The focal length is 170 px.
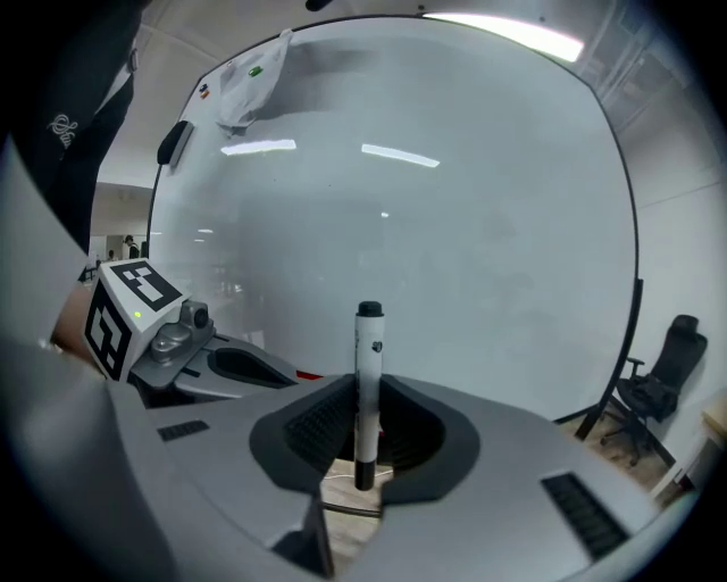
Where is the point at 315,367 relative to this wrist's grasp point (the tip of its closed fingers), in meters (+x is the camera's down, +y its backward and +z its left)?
(0.051, -0.108, 0.064)

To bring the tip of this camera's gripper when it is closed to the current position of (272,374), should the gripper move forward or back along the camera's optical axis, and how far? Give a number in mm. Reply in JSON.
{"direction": "forward", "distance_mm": 30}

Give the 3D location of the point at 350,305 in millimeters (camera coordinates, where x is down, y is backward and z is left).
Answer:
(17, -197, 20)

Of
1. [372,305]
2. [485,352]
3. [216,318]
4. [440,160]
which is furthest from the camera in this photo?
[216,318]

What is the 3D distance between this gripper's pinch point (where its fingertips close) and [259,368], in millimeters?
105

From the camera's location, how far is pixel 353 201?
18.2 cm

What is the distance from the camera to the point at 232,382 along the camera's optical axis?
0.324 feet

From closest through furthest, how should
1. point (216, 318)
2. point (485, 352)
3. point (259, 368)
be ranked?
point (259, 368) → point (485, 352) → point (216, 318)

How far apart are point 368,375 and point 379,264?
12.0 cm

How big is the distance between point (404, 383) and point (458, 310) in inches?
4.95

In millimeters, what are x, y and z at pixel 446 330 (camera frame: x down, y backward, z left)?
(46, -188, -93)

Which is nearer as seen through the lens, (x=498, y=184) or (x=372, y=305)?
(x=372, y=305)

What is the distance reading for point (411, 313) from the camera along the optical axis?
19.0 centimetres

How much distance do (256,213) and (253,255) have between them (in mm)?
58

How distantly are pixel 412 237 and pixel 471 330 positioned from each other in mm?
130

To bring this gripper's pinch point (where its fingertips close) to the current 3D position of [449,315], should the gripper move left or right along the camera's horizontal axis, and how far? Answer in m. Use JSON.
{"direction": "right", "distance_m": 0.101}

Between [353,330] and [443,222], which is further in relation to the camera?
[353,330]

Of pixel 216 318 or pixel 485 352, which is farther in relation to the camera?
pixel 216 318

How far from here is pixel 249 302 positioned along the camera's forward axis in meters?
0.216

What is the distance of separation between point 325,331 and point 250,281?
12.8cm

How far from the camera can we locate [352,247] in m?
0.189

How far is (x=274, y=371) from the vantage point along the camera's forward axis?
14.0 centimetres

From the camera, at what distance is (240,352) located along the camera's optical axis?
13.7 cm

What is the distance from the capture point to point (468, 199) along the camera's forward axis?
16.6cm

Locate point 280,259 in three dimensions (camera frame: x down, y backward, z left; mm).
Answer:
(-40, -201, 111)

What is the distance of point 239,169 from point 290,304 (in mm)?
226

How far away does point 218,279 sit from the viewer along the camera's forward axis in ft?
0.719
